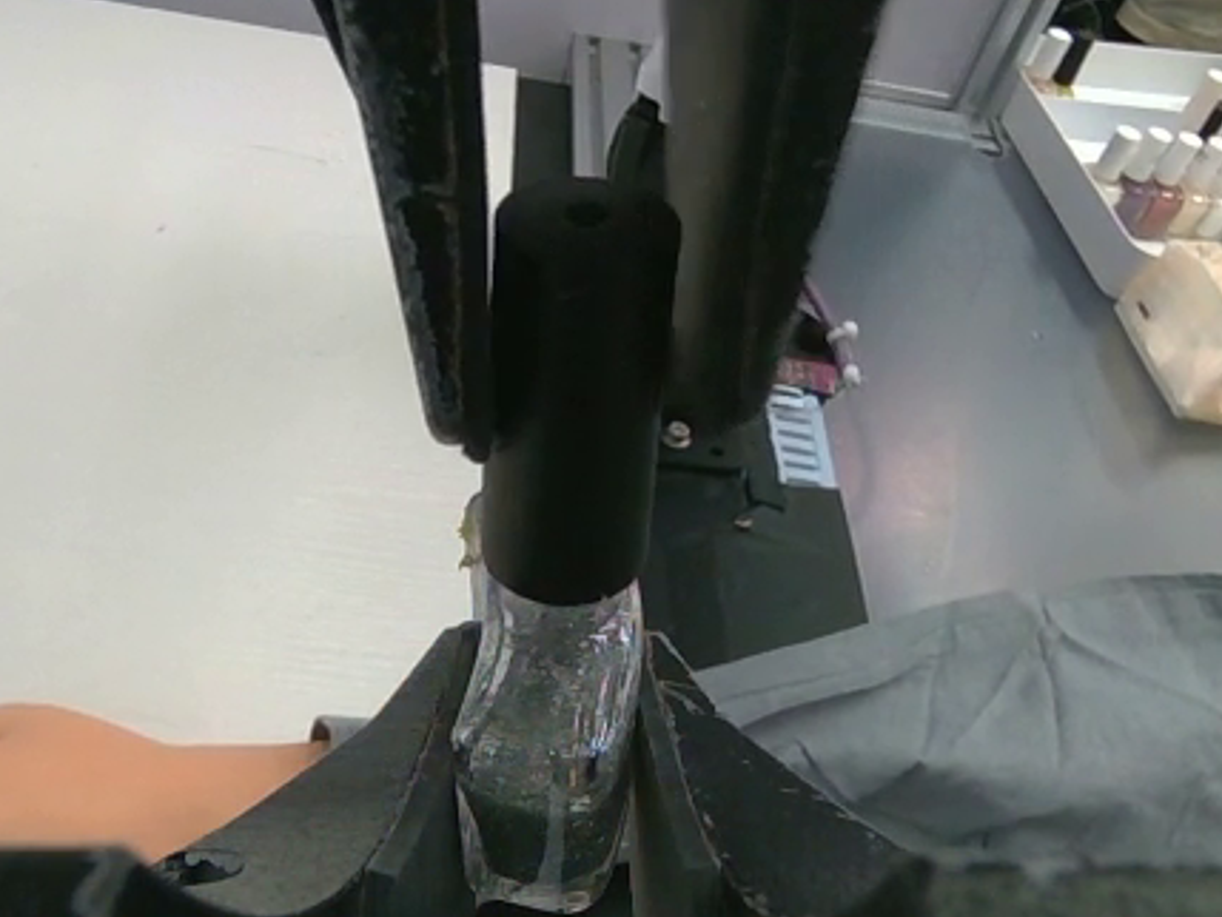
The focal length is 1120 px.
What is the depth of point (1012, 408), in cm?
60.9
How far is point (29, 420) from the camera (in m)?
0.484
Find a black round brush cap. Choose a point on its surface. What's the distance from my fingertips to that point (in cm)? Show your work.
Where the fingertips would meet: at (554, 656), depth ~ 14.9 cm
Black round brush cap: at (582, 260), depth ~ 8.5 cm
Ahead = object depth - fingertip depth = 8.5 - 14.9 = -6.4 cm
Right of the fingertips ~ 0.3 cm
Down from the fingertips ~ -3.7 cm
Straight-line distance = sqrt(ahead**2 + right**2 + down**2) = sqrt((-6.4)**2 + 0.3**2 + (-3.7)**2) = 7.4 cm
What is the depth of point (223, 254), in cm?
57.4
